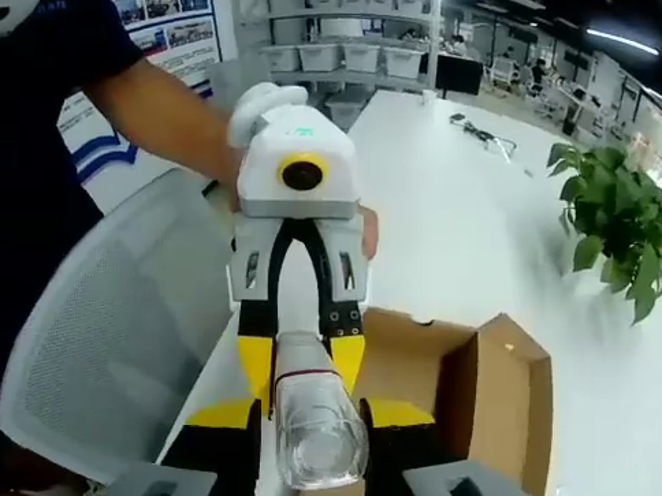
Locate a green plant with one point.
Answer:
(620, 230)

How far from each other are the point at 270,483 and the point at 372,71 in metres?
2.447

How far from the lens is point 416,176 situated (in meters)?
0.724

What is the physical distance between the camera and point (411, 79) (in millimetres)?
1857

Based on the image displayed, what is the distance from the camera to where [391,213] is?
613 millimetres

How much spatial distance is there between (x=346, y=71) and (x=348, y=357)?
2.370 metres

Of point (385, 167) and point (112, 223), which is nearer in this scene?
point (112, 223)

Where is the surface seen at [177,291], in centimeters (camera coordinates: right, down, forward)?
(-23.0, 6.3, 38.4)

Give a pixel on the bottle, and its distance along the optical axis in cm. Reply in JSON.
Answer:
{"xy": [316, 421], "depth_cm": 7.5}

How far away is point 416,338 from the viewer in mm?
347

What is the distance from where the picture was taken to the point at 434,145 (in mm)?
880

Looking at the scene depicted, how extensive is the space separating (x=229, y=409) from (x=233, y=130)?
15.0 centimetres

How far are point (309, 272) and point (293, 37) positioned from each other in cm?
299.7

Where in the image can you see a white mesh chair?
(114,346)

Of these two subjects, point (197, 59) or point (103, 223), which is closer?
point (103, 223)

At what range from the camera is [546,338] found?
385mm

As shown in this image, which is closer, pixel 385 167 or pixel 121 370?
pixel 121 370

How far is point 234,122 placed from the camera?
156mm

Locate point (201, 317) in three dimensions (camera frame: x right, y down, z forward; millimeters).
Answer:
(-208, 111, 423)

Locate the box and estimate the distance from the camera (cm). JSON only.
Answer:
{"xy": [469, 414], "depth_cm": 24.8}

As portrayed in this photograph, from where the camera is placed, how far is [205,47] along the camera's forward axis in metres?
1.486
